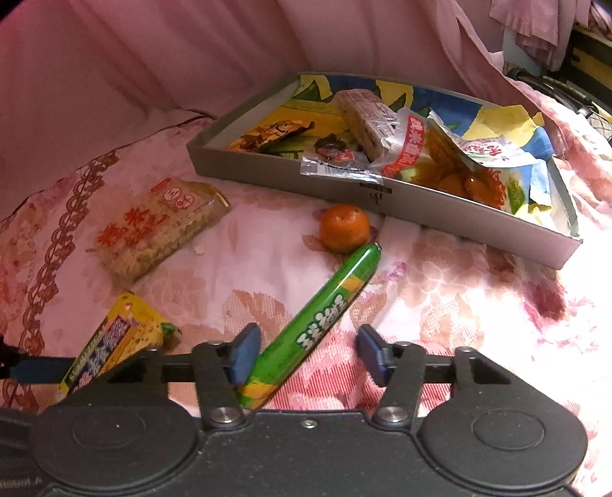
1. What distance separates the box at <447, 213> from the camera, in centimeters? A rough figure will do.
Roughly 18cm.
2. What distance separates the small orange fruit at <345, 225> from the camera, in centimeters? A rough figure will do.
Roughly 19cm.
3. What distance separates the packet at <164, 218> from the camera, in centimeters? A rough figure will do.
Roughly 20cm.
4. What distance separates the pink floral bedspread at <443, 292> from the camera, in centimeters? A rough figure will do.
Roughly 17cm.
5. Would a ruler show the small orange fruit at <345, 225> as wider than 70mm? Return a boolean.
false
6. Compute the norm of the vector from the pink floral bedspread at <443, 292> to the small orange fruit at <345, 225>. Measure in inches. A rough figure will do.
They're about 3in apart.
